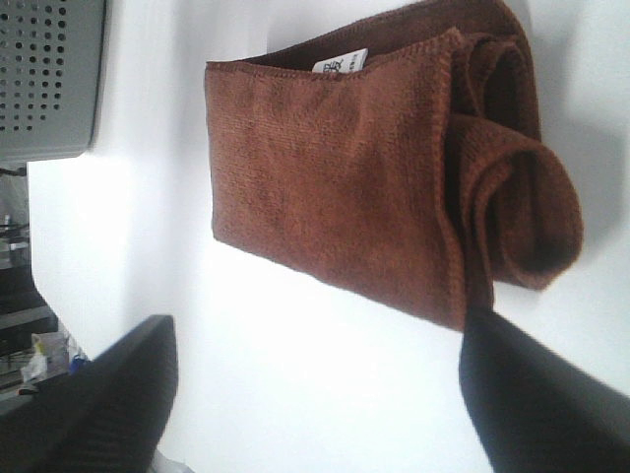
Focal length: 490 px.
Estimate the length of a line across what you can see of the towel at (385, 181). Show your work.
Actual size ≈ 15.2 cm
Endpoints: (213, 231), (540, 137)
Size in the image = √((540 − 213)² + (231 − 137)²) = 340 px
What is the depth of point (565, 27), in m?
0.173
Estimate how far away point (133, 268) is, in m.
0.454
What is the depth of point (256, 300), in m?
0.326
